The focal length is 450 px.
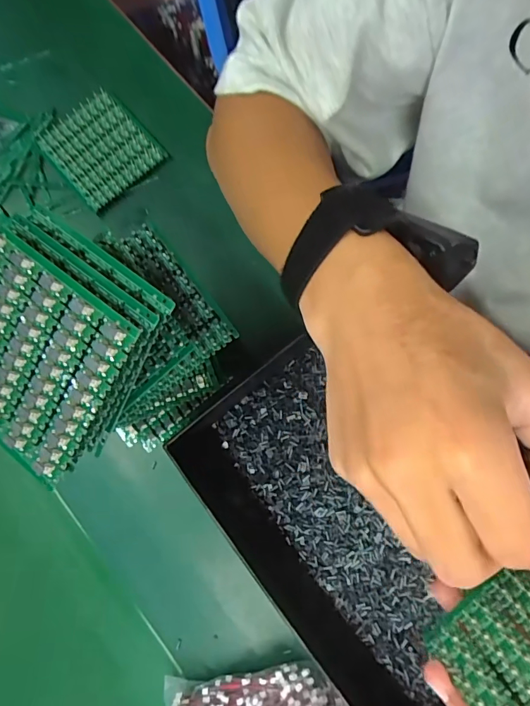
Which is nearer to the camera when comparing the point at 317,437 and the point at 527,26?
the point at 527,26

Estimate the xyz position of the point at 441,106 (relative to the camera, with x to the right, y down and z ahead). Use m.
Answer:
(0.102, -0.142, 0.261)

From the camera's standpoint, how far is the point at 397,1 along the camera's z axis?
0.222 meters

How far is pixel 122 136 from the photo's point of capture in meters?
0.398

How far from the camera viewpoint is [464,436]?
13.7 centimetres

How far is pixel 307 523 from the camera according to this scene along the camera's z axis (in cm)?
29.5

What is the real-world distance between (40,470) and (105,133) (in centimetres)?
32.6

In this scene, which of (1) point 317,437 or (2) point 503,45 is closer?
(2) point 503,45

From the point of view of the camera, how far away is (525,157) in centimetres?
24.8

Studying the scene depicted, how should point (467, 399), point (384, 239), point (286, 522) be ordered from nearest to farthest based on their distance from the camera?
point (467, 399) → point (384, 239) → point (286, 522)

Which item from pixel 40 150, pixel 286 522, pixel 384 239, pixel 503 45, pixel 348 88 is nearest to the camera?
pixel 384 239

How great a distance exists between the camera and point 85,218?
39.0 centimetres

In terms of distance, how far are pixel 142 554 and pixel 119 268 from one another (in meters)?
0.252

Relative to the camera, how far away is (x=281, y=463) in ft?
1.000

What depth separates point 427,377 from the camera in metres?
0.153

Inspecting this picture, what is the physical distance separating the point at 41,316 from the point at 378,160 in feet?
0.811

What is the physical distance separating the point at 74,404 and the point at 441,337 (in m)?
0.144

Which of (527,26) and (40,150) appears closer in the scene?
(527,26)

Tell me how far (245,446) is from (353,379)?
0.513ft

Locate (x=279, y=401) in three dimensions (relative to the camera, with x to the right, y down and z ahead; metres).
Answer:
(0.010, 0.033, 0.313)

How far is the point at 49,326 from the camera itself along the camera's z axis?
18.9 centimetres

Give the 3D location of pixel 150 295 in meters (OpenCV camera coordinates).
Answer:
(-0.049, -0.025, 0.196)

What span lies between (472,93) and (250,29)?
136 millimetres
